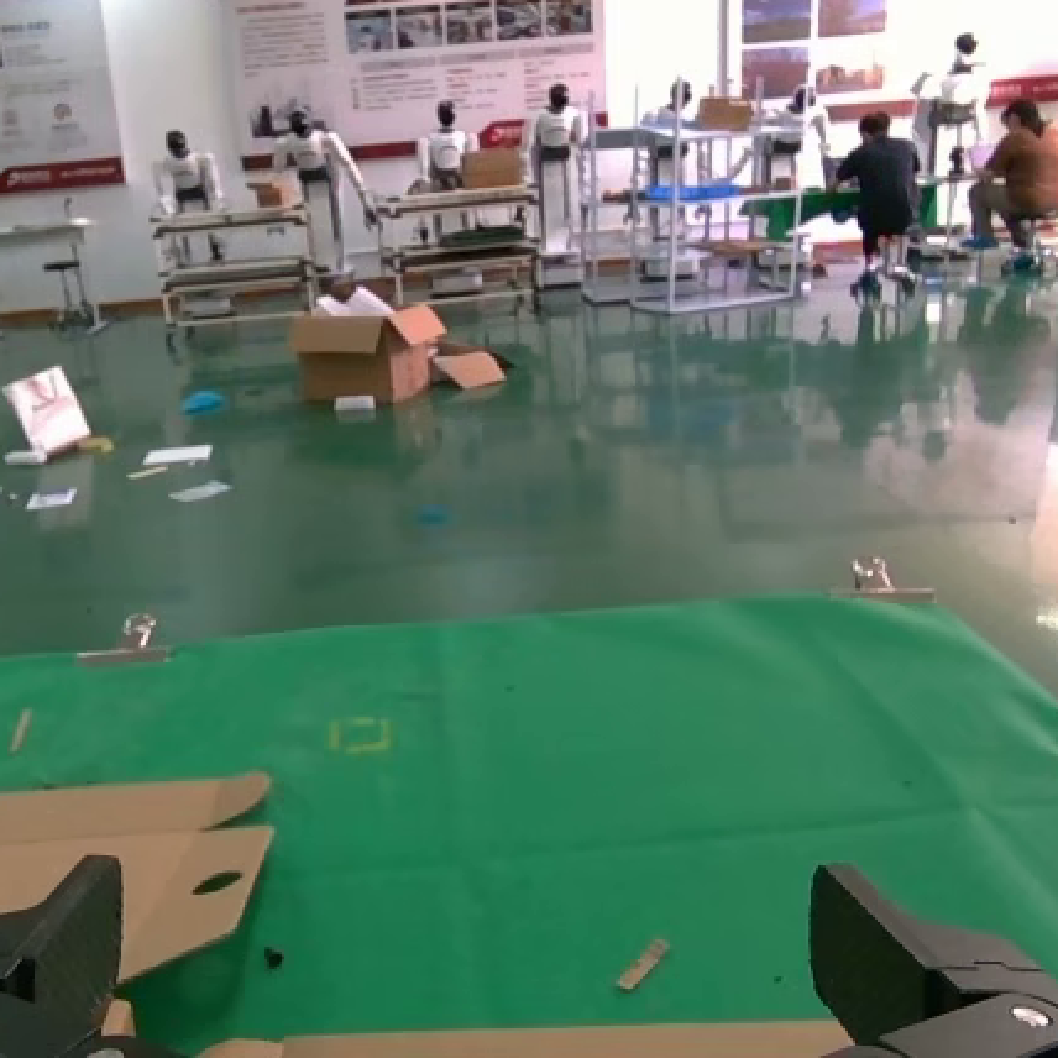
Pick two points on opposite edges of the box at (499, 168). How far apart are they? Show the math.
True size: about 40.8 cm
Edges: (463, 170), (522, 167)
Size in the image = sqrt((522 - 463)^2 + (170 - 167)^2) = 59 px
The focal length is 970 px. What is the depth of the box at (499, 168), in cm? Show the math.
Distance from the camera = focal length * true size / size in the image = 970 * 40.8 / 59 = 670.8 cm
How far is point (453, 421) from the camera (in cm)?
449.7
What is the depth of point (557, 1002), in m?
0.42
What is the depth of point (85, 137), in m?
6.58
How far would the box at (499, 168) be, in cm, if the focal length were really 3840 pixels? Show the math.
Distance from the camera = focal length * true size / size in the image = 3840 * 40.8 / 59 = 2655.5 cm
